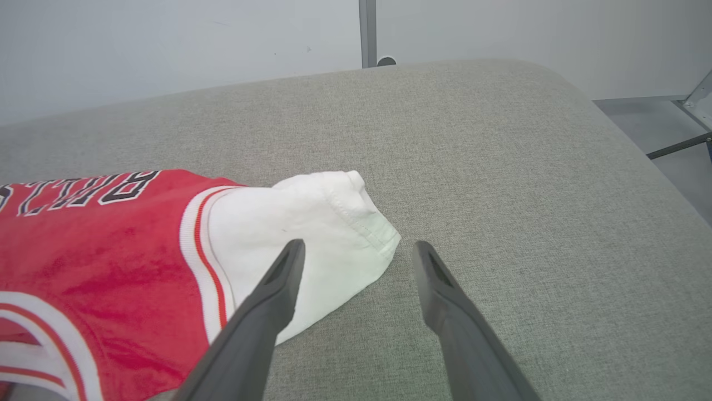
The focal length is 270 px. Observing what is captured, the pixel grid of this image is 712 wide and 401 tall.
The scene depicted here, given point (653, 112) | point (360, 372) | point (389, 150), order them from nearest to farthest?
point (360, 372)
point (389, 150)
point (653, 112)

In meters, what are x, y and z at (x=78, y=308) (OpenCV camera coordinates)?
(-0.159, 0.063, 0.151)

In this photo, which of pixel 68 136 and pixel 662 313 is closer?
pixel 662 313

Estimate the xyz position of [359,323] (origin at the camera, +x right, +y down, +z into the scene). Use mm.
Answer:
(3, 74, 165)

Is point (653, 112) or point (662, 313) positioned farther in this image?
point (653, 112)

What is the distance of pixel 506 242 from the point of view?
0.190 metres

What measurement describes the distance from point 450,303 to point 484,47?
27.36 inches

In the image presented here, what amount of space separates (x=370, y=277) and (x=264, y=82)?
0.291 meters

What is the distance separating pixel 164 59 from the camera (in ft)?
1.623

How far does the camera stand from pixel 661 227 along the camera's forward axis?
7.73 inches

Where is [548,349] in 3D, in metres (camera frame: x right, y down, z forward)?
(0.109, 0.084, 0.152)

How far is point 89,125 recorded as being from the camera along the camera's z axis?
31.7 cm

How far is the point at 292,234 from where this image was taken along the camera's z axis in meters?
0.150

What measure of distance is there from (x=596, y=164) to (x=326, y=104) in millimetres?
260

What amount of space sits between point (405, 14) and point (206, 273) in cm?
59.2

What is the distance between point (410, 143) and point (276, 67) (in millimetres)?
404

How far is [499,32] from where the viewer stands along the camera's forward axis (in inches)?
22.97

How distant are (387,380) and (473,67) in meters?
0.358

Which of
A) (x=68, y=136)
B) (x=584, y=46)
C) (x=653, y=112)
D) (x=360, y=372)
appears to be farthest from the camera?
(x=653, y=112)

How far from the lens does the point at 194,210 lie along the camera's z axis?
15.7cm

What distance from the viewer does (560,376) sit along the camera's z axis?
0.473 feet

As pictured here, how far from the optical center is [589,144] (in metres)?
0.252

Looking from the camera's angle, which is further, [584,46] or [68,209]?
[584,46]
